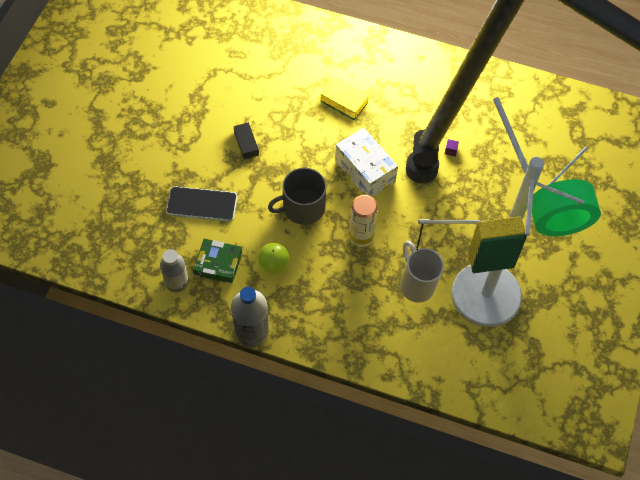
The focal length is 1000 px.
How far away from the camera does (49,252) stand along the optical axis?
2.090 metres

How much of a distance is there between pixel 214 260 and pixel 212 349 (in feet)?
2.841

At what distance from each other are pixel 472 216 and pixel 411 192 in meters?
0.142

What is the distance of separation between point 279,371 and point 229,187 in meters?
0.836

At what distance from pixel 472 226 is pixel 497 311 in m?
0.208

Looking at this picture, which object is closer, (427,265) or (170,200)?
(427,265)

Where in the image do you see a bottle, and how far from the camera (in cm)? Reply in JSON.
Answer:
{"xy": [174, 271], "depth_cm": 197.7}

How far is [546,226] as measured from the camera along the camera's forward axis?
1712 mm

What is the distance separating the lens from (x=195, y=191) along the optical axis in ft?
7.074

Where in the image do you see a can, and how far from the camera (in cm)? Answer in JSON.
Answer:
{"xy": [363, 220], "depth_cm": 200.1}

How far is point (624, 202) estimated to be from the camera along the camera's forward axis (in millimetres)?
2170

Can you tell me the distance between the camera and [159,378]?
1.653m

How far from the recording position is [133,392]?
1.781 metres

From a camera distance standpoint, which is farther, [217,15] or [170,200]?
[217,15]

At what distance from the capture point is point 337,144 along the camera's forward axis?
2.150 m

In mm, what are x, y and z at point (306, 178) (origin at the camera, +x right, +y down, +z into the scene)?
(-29, -132, 2133)

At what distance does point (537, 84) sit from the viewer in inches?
91.25

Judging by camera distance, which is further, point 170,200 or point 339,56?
point 339,56

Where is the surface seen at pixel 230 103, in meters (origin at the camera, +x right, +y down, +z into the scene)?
(-0.205, -0.312, 2.278)
